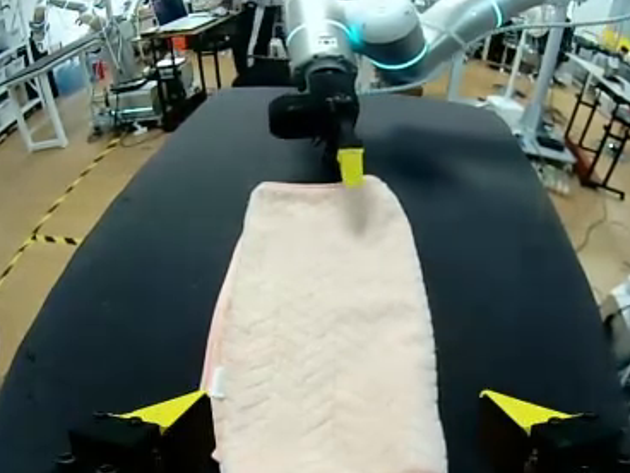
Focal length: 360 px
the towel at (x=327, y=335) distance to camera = 0.3m
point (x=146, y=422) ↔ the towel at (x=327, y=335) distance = 0.2m
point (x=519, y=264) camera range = 0.4m
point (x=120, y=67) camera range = 2.2m
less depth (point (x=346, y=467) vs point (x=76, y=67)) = point (x=346, y=467)
